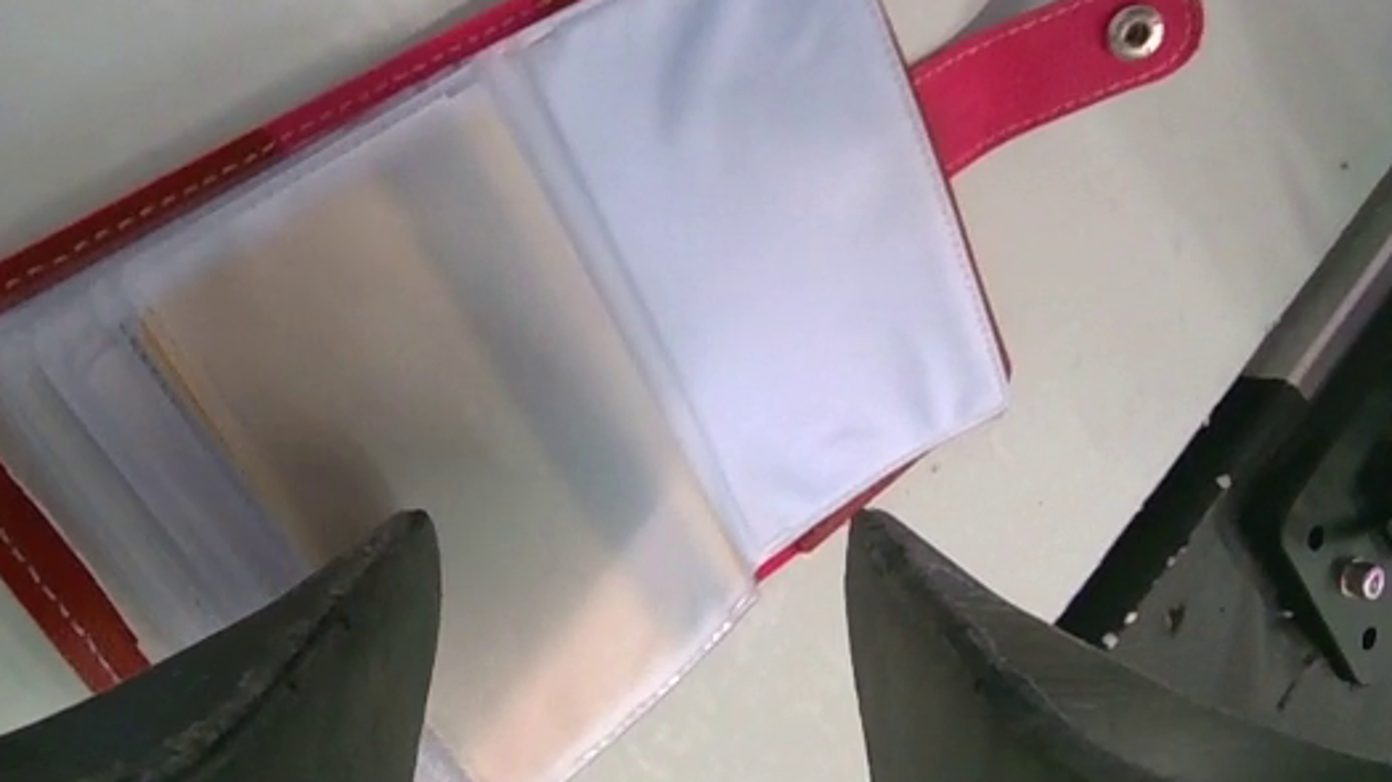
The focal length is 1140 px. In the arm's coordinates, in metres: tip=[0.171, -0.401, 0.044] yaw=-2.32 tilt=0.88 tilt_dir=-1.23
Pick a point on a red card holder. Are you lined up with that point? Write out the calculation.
Red card holder: pixel (1053, 62)
Going straight down, the gripper lands at: (575, 506)
Error right in the picture ≈ 0.099 m
Error up in the picture ≈ 0.071 m
Picture right, in the arm's axes = (cos(yaw), sin(yaw)) = (cos(-2.32), sin(-2.32)) = (-0.681, -0.732)
Picture up, in the arm's axes = (-sin(yaw), cos(yaw)) = (0.732, -0.681)
Move = error right · picture right + error up · picture up = 0.099 · (-0.681, -0.732) + 0.071 · (0.732, -0.681) = (-0.015, -0.121) m
Goal = tip + move = (0.171, -0.401) + (-0.015, -0.121) = (0.156, -0.522) m
Distance to move = √((-0.015)² + (-0.121)²) = 0.122 m
Lined up (within 0.02 m)? 0.122 ≥ 0.02, so no
